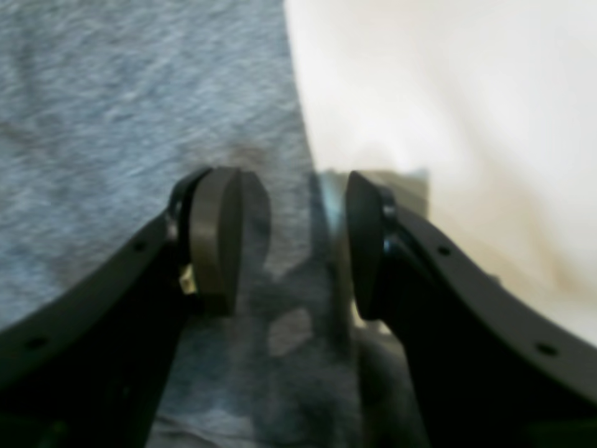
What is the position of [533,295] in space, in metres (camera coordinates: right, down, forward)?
(0.074, 0.023, 0.109)

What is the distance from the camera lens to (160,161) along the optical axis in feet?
0.38

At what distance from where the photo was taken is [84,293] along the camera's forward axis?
0.06 m

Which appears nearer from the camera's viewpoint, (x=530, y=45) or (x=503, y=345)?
(x=503, y=345)

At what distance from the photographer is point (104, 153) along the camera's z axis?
114 mm

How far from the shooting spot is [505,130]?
0.10 meters

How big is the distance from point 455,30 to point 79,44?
0.12 metres

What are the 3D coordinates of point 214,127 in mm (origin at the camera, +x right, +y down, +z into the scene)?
(-28, -32, 113)

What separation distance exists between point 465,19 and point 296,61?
47 mm

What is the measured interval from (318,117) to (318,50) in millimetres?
19

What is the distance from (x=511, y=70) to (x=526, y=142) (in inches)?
0.79

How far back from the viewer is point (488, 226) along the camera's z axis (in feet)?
0.35

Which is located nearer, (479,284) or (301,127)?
(479,284)

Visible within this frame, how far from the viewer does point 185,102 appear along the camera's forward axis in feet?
0.37

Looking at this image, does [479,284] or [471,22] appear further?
[471,22]

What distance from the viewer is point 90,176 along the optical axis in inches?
4.54

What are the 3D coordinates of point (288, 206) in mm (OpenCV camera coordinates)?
(-4, -6, 115)

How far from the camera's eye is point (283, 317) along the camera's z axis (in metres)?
0.11

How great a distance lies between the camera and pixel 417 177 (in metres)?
0.11

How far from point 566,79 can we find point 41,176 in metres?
0.17

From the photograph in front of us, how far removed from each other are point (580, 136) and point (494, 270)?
0.04 meters
